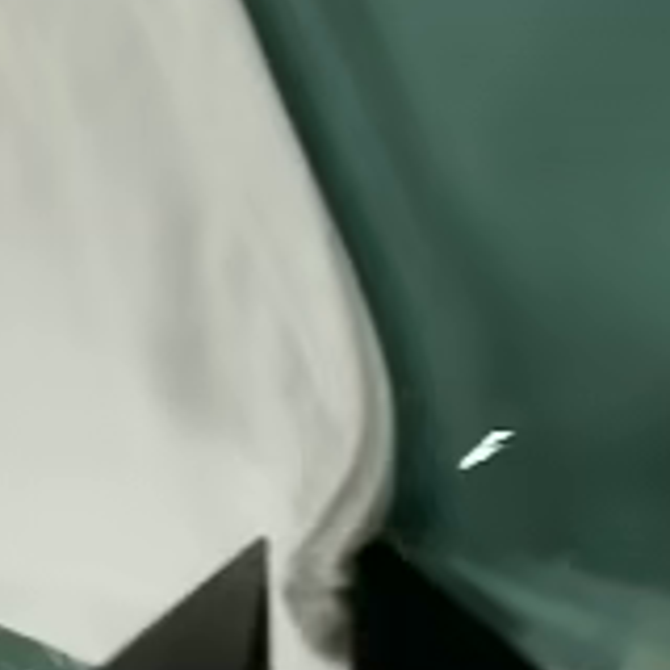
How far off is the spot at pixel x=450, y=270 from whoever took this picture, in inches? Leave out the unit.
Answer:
5.3
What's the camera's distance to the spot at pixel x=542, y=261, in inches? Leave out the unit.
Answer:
4.9
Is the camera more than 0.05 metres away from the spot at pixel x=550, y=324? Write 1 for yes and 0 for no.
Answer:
1
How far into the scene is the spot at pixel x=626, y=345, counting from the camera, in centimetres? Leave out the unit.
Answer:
12.4
